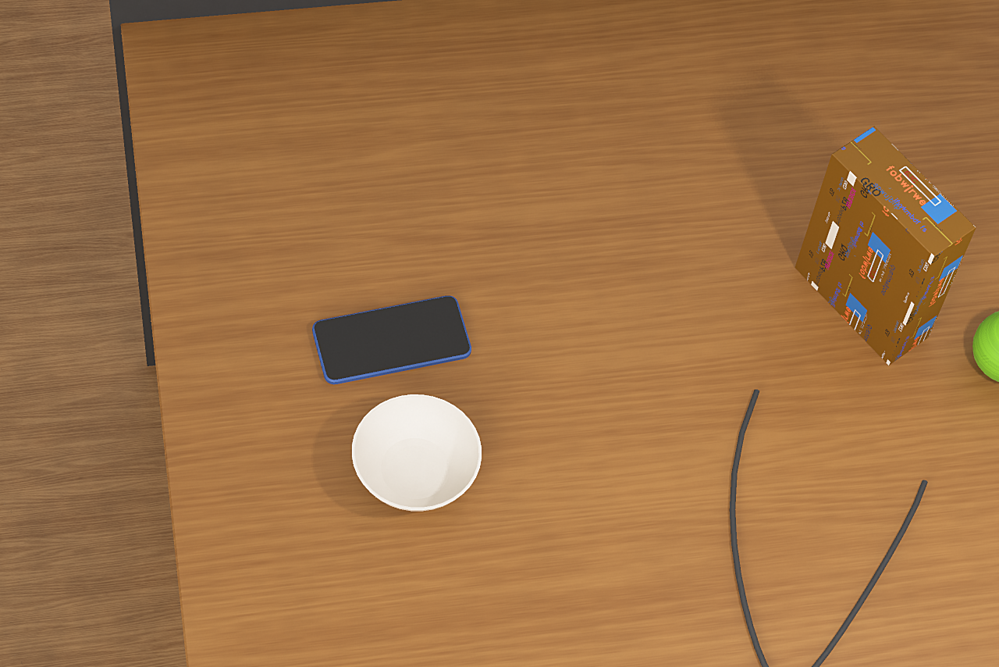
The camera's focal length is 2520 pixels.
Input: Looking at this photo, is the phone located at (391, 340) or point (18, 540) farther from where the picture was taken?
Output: Point (18, 540).
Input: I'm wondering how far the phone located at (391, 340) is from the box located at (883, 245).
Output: About 0.52 m.
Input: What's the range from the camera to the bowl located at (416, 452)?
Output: About 2.59 m.
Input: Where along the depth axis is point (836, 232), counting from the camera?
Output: About 2.63 m.
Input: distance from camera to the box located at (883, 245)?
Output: About 2.57 m.
